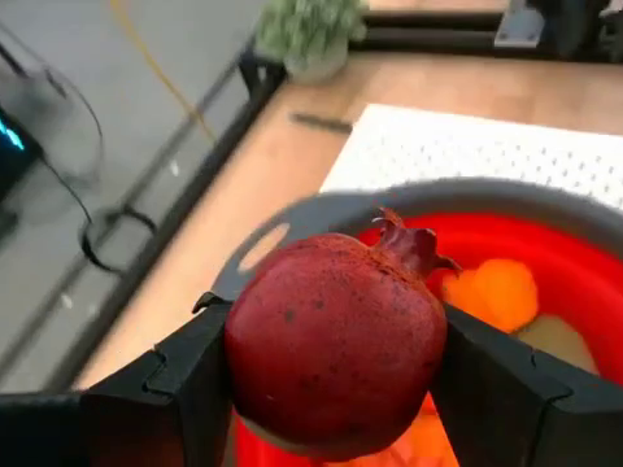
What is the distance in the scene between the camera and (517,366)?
0.070 m

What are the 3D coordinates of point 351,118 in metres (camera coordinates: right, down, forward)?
(0.052, -0.154, 0.569)

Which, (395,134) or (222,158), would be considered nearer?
(395,134)

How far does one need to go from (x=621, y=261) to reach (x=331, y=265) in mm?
155

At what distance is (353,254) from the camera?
0.285ft

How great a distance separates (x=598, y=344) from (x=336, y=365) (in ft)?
0.553

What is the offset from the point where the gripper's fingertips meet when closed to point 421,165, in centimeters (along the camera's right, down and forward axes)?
(7.9, -7.2, 21.7)

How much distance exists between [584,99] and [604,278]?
0.401m

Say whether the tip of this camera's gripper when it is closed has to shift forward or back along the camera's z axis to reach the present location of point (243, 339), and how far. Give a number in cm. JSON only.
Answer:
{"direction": "back", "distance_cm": 2.9}

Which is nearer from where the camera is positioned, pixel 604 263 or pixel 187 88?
pixel 604 263

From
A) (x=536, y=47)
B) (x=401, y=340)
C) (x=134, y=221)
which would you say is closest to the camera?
(x=401, y=340)

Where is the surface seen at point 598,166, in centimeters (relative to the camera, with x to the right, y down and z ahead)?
(19.3, -4.5, 29.1)

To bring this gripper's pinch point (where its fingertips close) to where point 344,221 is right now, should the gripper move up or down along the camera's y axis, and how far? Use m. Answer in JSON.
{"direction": "up", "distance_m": 0.026}

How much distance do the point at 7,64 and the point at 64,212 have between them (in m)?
1.449

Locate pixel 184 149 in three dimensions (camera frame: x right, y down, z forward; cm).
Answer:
(-63.0, -41.5, 206.0)

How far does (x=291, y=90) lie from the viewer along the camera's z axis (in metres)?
0.634

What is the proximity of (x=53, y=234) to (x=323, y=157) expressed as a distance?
188.4 centimetres

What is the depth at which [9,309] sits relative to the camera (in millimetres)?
1739

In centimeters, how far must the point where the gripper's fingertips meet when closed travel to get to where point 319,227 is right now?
10.2

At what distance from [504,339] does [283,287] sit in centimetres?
4.3

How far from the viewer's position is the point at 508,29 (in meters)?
0.555

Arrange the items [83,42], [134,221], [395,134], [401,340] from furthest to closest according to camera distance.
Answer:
1. [83,42]
2. [134,221]
3. [395,134]
4. [401,340]

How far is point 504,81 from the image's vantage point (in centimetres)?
54.0

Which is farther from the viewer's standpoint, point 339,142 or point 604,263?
point 339,142

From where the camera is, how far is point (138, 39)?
2759mm

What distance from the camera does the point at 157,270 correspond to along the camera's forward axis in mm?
500

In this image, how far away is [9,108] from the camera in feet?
8.354
